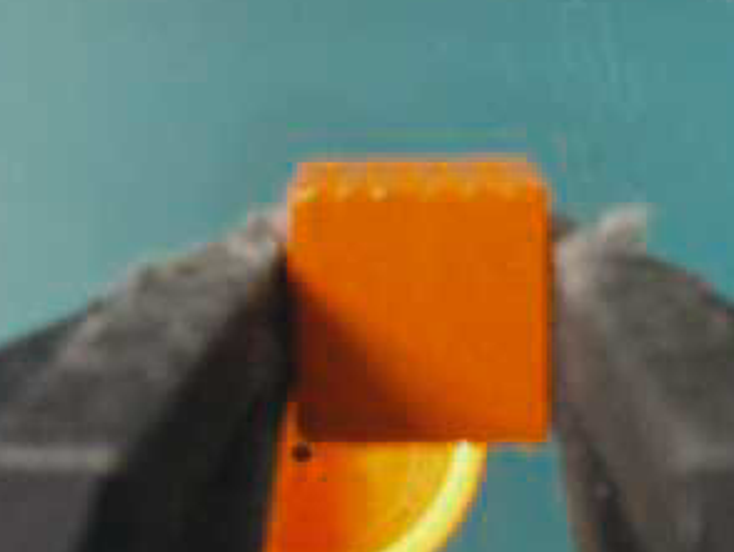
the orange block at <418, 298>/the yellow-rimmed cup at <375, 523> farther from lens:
yellow-rimmed cup
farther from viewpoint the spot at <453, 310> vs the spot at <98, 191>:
spot at <98, 191>
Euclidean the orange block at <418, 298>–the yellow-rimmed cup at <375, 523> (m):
0.15
